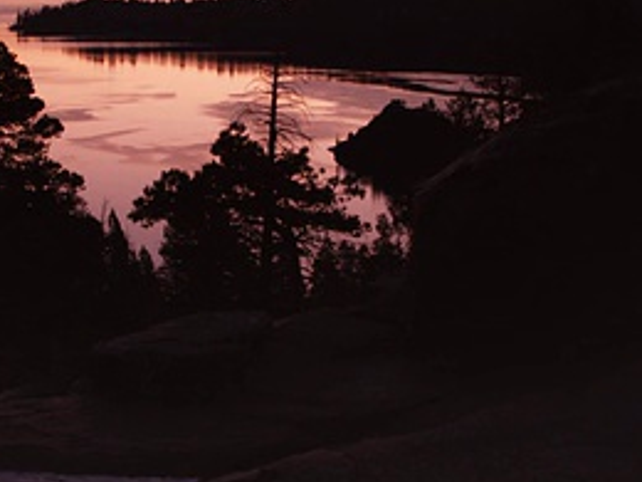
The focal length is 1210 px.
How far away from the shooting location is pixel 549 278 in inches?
362

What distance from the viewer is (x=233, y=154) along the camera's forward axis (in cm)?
3306

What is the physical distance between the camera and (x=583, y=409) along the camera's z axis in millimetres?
7797

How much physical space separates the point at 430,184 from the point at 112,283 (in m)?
32.4

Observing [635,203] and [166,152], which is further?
[166,152]

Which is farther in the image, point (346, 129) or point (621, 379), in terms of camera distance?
point (346, 129)

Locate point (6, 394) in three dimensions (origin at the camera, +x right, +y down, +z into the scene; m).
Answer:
(-2.59, 1.26, 9.77)

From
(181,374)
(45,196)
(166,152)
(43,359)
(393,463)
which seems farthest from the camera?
(166,152)

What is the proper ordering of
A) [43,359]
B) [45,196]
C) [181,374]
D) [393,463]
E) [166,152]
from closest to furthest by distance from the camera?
[393,463]
[181,374]
[43,359]
[45,196]
[166,152]

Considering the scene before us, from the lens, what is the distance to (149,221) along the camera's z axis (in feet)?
117

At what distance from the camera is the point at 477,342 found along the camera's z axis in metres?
9.39

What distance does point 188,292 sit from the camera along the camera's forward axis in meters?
34.6

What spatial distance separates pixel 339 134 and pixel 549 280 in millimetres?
67026

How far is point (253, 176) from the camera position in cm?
3301

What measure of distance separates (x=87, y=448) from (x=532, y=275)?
3514mm

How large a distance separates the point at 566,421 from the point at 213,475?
2.25 m

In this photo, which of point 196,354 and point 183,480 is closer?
point 183,480

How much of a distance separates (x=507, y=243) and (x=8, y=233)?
28705mm

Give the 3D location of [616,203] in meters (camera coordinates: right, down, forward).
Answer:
(2.17, -0.28, 9.23)

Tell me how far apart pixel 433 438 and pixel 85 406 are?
9.58 ft

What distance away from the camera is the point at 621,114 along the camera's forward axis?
30.9 ft

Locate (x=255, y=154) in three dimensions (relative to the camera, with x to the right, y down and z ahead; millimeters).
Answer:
(-1806, -2372, 33058)

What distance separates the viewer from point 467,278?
30.9ft
